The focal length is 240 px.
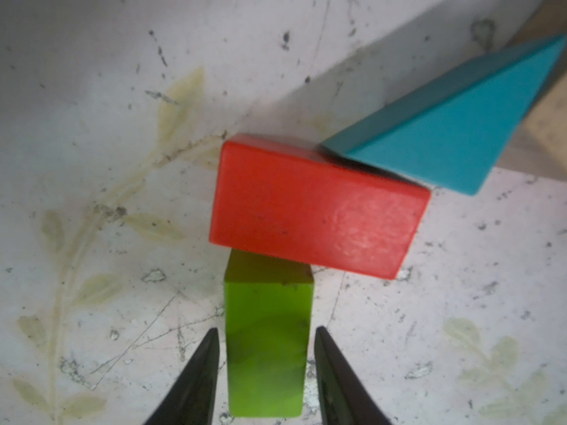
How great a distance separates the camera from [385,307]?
11.9 cm

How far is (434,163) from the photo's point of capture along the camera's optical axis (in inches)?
2.60

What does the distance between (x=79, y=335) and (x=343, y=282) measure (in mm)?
132

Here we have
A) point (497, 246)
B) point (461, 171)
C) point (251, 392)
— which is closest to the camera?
point (461, 171)

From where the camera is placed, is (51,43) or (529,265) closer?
(51,43)

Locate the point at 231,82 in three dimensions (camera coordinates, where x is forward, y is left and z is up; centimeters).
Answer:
(8.2, 1.8, 4.3)

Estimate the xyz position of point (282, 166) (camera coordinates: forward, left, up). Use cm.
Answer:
(6.3, 0.0, 1.1)

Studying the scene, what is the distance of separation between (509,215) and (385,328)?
0.071 meters

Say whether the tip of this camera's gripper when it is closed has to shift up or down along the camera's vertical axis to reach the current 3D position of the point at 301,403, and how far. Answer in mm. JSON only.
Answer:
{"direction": "down", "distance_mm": 21}

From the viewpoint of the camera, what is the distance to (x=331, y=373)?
73mm

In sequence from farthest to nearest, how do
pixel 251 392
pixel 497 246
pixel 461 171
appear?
1. pixel 497 246
2. pixel 251 392
3. pixel 461 171

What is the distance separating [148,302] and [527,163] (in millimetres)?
154

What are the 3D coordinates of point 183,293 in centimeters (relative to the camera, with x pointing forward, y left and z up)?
(10.9, 4.7, -3.5)

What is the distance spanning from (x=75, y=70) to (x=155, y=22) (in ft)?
0.106

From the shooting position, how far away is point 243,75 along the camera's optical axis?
0.267 feet

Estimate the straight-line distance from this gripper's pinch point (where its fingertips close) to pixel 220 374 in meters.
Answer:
0.053

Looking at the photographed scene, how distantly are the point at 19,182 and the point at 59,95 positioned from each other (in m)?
0.039

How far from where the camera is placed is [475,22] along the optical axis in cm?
8.2

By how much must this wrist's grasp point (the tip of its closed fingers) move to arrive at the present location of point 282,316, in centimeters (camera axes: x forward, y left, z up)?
(-1.6, -0.6, 1.6)

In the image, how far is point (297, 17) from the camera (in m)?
0.077

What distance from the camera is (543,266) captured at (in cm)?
11.7

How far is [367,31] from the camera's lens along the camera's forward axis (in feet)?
0.263

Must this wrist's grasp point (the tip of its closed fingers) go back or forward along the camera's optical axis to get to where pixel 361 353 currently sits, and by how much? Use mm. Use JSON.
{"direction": "forward", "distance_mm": 32}

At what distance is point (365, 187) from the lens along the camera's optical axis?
66 millimetres

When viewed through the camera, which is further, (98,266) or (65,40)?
(98,266)

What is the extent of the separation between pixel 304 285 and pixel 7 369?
16.8 centimetres

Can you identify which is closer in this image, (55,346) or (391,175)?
(391,175)
